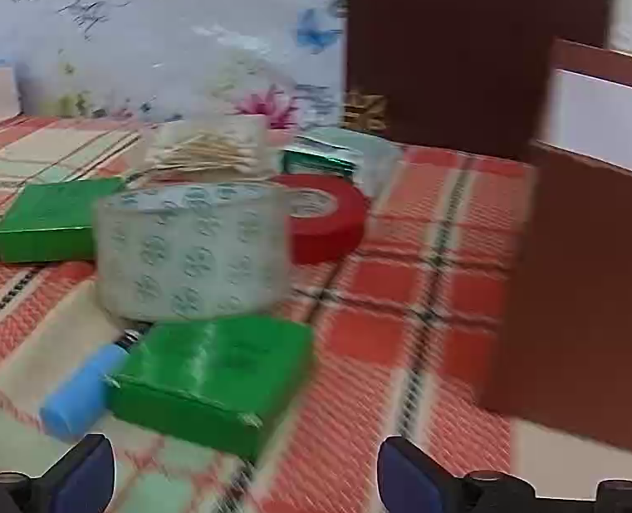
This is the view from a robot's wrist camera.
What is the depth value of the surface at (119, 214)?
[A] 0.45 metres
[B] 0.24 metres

B

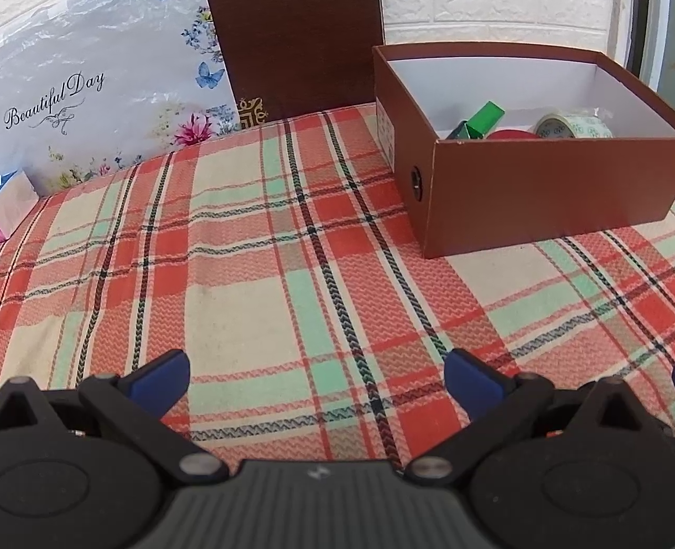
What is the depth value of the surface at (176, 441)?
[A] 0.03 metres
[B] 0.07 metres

B

